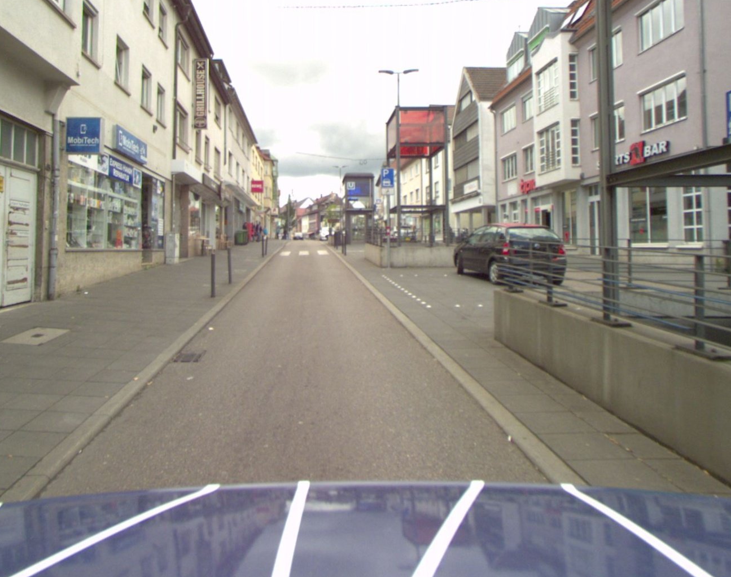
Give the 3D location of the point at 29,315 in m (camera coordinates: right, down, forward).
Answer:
(-5.59, 0.46, 8.05)

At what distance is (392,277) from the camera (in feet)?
47.8

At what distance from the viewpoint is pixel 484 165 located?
36.9 m

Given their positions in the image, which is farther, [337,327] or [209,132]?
[209,132]

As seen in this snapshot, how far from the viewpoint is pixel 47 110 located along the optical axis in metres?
8.12

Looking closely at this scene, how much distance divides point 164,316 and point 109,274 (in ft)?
12.5

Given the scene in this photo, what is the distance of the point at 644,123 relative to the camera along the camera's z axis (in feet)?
64.7

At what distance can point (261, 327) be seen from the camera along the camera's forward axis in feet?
27.2

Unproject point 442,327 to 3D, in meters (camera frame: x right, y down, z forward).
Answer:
(1.10, 0.56, 7.97)

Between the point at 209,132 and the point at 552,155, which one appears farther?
the point at 552,155

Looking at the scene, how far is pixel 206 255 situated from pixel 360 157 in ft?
95.7

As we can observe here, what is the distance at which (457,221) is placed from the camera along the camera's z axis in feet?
145

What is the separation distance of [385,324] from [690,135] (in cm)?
1474

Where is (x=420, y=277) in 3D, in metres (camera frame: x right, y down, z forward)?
(1.45, -0.34, 14.53)

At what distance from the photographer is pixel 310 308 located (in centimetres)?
987

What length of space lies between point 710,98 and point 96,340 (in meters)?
18.4

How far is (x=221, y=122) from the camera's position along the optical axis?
2749 cm

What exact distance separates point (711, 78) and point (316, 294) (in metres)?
14.2

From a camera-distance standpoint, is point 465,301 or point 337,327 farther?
point 465,301

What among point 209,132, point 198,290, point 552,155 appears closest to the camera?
point 198,290

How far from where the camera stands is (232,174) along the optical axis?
107ft

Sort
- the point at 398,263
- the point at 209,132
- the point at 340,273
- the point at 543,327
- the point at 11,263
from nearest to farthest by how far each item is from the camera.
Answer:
the point at 543,327 → the point at 11,263 → the point at 340,273 → the point at 398,263 → the point at 209,132

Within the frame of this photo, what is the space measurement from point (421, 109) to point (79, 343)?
1438 cm
